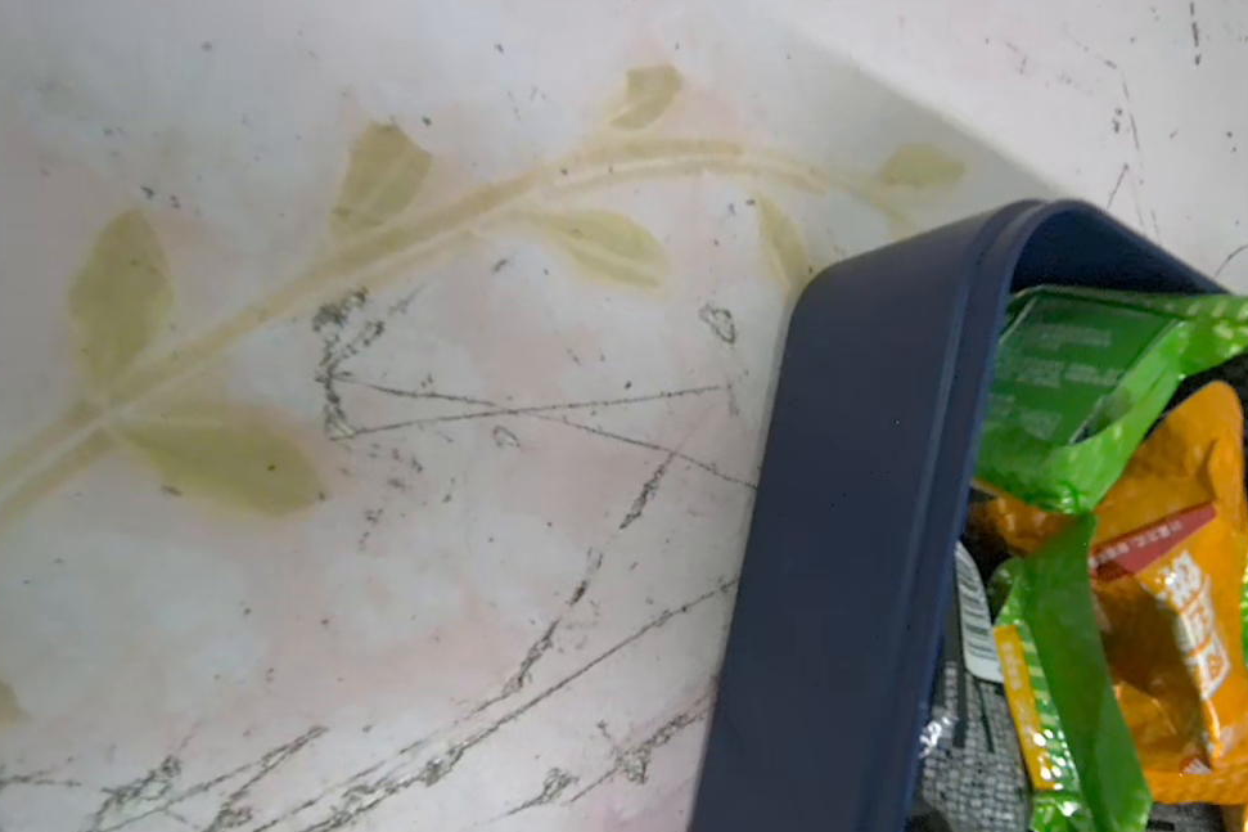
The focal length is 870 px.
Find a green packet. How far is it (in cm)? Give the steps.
Location: (1076, 742)
Edges: (1013, 716), (1114, 695)
Size in the image = √((1114 - 1013)² + (716 - 695)²) = 103 px
Physical size ≈ 1.8 cm
Depth = focal length × physical size / size in the image = 870 × 1.8 / 103 = 15.2 cm
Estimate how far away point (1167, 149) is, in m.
0.263
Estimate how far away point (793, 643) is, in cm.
16.9
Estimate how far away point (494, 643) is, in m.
0.166
